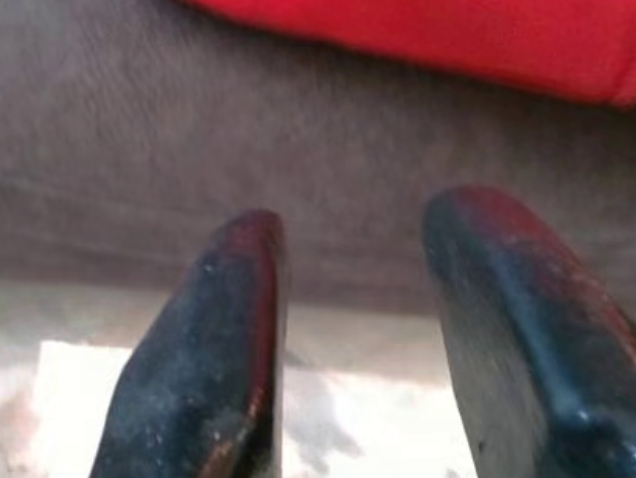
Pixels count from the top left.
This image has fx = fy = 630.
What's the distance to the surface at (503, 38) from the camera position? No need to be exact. Around 0.22 m.
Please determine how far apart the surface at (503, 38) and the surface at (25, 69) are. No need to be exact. Around 0.20 m.
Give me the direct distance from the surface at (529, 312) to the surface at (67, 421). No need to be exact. Around 0.66 m.
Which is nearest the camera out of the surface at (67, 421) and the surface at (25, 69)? The surface at (25, 69).
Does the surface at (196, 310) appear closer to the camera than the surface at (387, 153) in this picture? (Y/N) Y.
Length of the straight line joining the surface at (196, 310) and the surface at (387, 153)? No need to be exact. Around 0.24 m.
